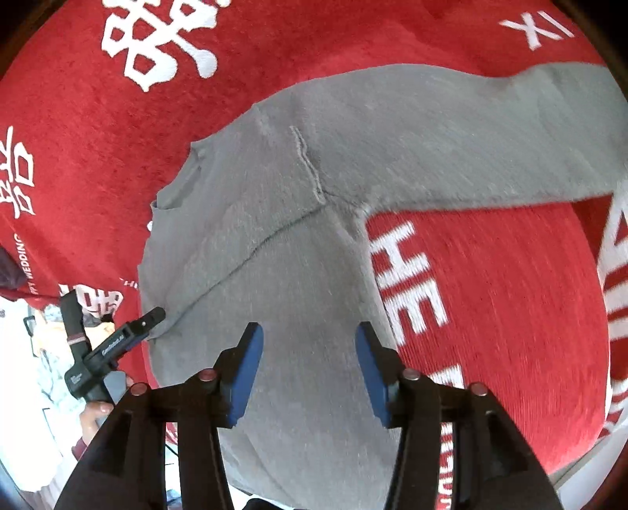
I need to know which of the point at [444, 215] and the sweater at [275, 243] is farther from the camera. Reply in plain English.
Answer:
Given the point at [444, 215] and the sweater at [275, 243], the farther one from the lens is the sweater at [275, 243].
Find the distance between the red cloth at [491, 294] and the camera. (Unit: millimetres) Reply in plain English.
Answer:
The z-distance from the camera to the red cloth at [491, 294] is 104 mm.
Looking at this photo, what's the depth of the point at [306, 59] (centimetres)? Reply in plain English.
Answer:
The estimated depth of the point at [306, 59] from the camera is 19.6 cm.
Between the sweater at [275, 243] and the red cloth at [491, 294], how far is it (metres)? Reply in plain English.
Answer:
The red cloth at [491, 294] and the sweater at [275, 243] sit about 0.153 m from each other.
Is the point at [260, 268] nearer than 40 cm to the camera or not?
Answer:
Yep.
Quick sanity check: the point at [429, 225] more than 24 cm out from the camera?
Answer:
Nope.
